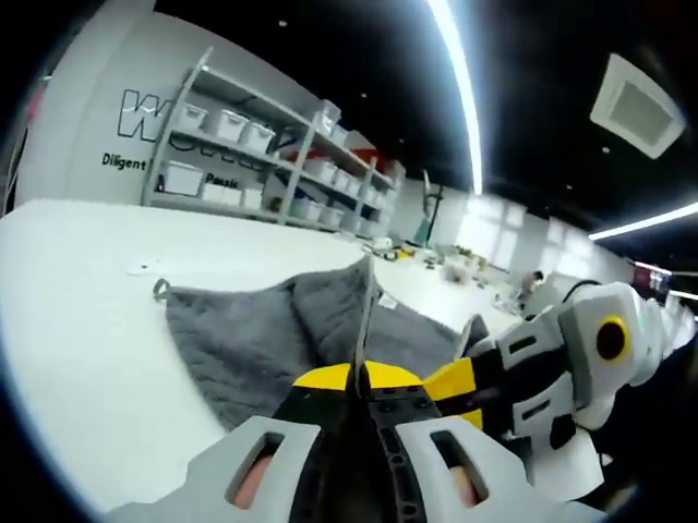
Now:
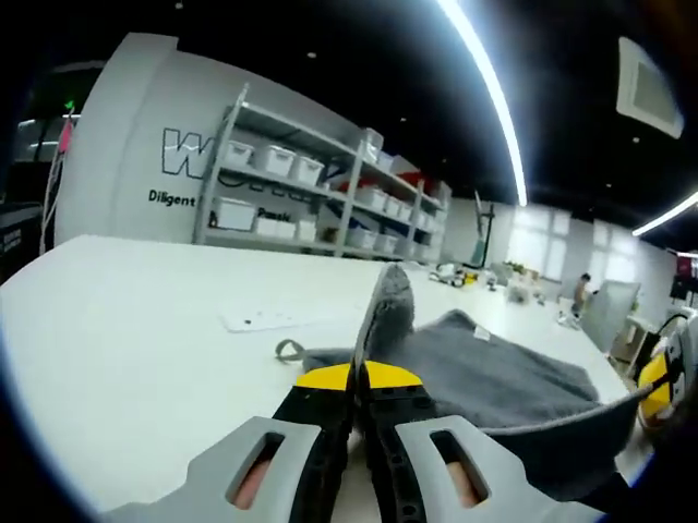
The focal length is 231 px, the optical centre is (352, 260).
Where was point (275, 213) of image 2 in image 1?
[223, 179]
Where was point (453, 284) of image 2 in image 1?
[385, 258]
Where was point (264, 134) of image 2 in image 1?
[220, 99]
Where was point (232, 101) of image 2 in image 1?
[193, 65]
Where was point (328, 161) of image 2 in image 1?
[281, 130]
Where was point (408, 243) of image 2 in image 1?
[355, 218]
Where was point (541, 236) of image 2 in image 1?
[492, 225]
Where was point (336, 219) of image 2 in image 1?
[283, 188]
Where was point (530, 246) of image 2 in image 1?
[480, 233]
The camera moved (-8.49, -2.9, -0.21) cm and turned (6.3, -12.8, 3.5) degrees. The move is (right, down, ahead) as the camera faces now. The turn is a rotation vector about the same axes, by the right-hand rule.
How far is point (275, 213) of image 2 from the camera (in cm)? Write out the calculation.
Match in image 1: (223, 179)
Lens distortion: too large to triangulate
Estimated depth ≈ 267.5 cm
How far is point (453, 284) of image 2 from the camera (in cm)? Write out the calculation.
Match in image 1: (385, 258)
Lens distortion: too large to triangulate
Estimated depth ≈ 105.9 cm
